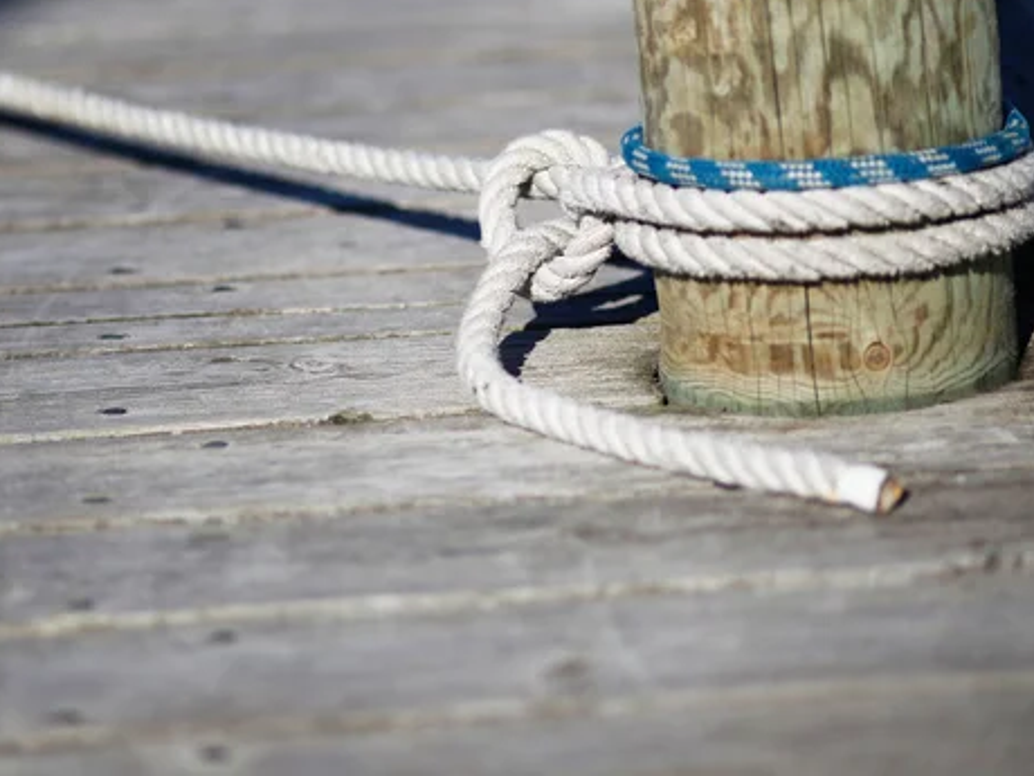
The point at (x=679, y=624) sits 1.47 metres from the camera.
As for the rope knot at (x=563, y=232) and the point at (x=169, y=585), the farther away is the rope knot at (x=563, y=232).
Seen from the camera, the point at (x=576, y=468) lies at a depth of 1.64 metres.
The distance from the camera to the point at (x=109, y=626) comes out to 1.50 metres.
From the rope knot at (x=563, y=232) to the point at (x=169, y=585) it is 0.39 metres.
